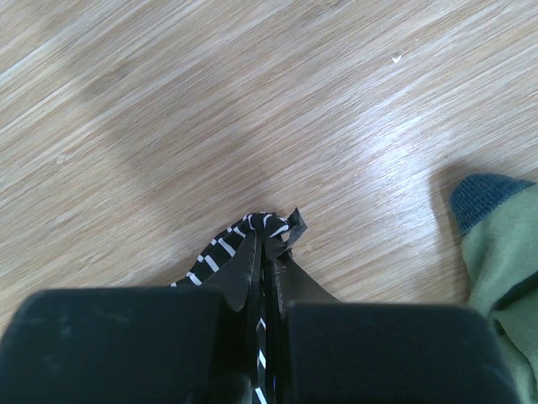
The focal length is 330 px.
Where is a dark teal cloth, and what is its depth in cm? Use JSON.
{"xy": [487, 198], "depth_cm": 12.2}
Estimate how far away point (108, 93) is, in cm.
13.9
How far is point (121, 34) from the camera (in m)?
0.13
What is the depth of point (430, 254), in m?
0.15
